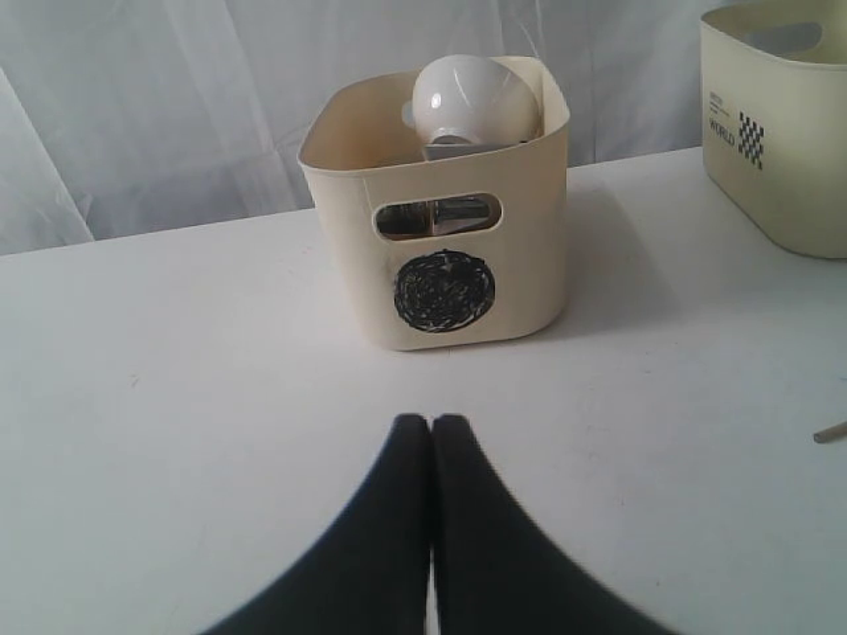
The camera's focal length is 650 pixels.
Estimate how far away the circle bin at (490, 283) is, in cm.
41.1
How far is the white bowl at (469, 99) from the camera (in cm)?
53.3
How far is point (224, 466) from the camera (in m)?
0.39
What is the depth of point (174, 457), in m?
0.41
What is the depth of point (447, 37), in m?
0.71
